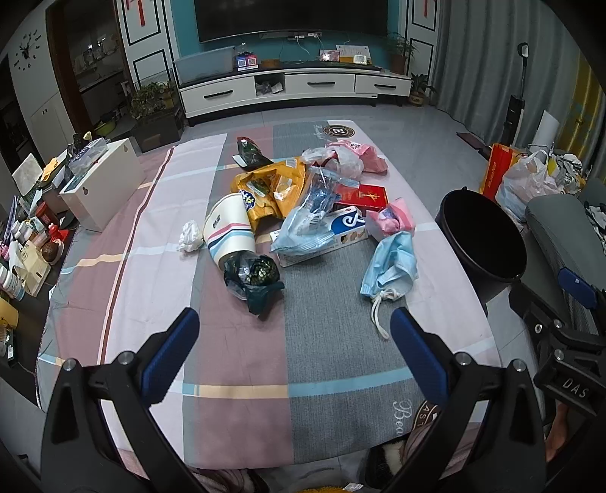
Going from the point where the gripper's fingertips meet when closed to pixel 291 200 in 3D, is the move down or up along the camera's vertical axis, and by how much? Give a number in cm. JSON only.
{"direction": "up", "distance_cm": 9.7}

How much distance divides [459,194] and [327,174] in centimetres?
30.7

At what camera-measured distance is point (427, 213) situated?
36.4cm

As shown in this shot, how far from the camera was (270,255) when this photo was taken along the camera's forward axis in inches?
12.68

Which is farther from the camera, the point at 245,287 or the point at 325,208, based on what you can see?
the point at 325,208

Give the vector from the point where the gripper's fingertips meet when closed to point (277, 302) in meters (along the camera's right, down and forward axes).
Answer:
(-0.020, 0.036, 0.148)

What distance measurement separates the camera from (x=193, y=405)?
7.82 inches

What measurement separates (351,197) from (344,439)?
33.5 centimetres

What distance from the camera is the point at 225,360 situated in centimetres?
23.5

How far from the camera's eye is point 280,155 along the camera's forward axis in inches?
18.93

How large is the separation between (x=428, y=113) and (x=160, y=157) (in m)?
2.45

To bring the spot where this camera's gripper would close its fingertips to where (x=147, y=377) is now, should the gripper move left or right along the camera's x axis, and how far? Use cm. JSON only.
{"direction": "left", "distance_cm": 5.0}

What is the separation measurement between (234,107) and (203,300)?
1.88m

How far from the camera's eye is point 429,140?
1424 millimetres

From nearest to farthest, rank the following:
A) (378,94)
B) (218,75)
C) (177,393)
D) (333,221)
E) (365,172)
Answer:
(177,393) → (333,221) → (365,172) → (218,75) → (378,94)

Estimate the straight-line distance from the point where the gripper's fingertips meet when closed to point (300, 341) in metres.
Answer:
0.14

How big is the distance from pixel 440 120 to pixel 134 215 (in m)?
2.52

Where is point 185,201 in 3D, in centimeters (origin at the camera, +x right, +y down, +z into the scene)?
(-20.6, -8.1, 40.3)

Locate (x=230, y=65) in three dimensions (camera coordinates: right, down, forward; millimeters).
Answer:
(-505, -1424, 1405)

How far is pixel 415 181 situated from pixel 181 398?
1294mm

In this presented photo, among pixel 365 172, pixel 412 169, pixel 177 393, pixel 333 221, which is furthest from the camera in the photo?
pixel 412 169

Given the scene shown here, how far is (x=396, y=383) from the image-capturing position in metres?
0.21

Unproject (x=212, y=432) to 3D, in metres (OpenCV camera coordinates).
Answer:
(-0.089, 0.205, 0.181)

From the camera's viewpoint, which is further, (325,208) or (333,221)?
(333,221)

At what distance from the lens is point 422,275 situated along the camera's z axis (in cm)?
29.2

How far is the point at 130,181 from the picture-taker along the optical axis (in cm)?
42.4

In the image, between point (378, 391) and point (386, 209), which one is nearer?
point (378, 391)
